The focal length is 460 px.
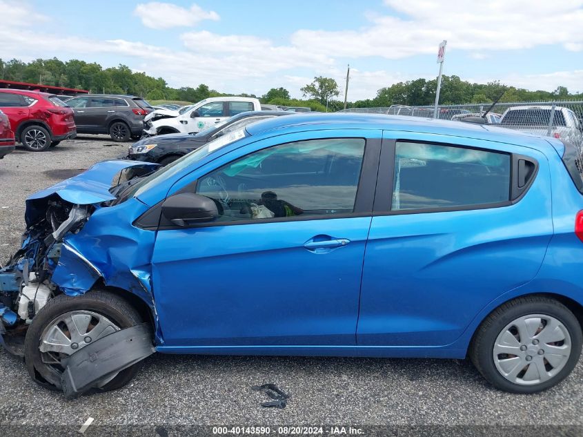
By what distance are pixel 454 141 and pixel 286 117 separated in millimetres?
1125

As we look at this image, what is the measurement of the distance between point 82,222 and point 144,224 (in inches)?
17.4

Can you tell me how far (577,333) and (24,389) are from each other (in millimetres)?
3305

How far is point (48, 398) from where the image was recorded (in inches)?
107

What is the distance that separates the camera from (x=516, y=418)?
2.63 metres

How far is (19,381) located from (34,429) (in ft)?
1.71

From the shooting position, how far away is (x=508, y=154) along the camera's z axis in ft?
9.05

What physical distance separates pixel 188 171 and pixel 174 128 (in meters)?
10.8

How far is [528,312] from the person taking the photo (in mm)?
2699

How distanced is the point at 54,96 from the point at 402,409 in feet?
44.6

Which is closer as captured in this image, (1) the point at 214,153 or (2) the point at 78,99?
(1) the point at 214,153

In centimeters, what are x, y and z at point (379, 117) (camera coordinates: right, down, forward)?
(60, -69, 317)

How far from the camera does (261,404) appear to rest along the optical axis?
2.69 m

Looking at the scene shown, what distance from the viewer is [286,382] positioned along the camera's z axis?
2916 millimetres

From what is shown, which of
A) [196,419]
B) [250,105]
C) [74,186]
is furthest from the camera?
[250,105]

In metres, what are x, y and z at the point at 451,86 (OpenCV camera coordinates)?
(18.61, -15.32, 53.91)

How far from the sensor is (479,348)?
2787mm

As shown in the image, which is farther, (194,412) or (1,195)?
(1,195)

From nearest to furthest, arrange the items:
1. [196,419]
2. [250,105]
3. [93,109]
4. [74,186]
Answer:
[196,419]
[74,186]
[250,105]
[93,109]

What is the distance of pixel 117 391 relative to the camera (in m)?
2.79

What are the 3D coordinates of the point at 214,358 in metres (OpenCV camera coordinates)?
(-0.52, 0.95, 3.16)

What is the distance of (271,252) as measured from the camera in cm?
257

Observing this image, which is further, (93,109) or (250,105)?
(93,109)
